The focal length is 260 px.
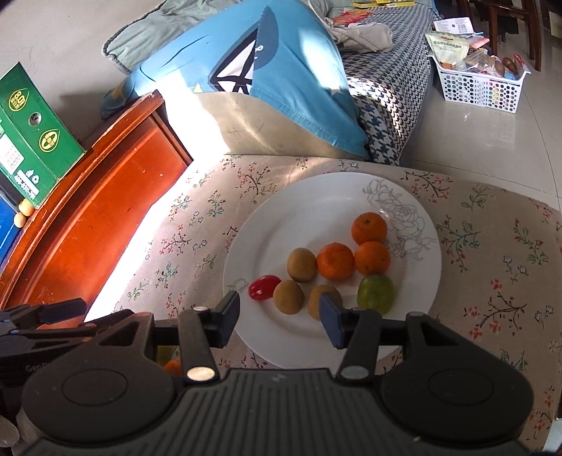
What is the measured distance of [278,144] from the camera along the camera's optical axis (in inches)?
13.61

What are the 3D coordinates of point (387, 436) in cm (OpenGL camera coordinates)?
(2.1, -3.8, -3.5)

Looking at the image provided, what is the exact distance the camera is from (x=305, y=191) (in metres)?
0.286

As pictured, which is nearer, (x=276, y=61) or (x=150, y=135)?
(x=276, y=61)

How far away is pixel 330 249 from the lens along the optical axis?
212mm

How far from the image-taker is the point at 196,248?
0.327m

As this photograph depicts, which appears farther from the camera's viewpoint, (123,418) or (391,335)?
(391,335)

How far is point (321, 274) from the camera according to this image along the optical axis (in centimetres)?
21.4

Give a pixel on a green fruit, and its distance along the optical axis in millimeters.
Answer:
(375,293), 175 millimeters

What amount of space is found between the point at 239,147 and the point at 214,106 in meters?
0.079

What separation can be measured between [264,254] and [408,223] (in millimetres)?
145

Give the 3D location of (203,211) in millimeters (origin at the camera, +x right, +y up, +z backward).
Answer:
(-104, 35, -362)

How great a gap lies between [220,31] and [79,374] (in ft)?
1.055

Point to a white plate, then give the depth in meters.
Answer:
(316,189), 0.281 meters

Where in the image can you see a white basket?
[481, 81]

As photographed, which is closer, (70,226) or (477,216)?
(477,216)

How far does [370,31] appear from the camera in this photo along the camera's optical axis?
389mm

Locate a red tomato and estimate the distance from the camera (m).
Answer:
[264, 287], 0.228 m

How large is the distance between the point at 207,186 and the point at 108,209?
17.5cm

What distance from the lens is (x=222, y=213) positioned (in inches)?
13.48

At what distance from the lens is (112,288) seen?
35.5 cm
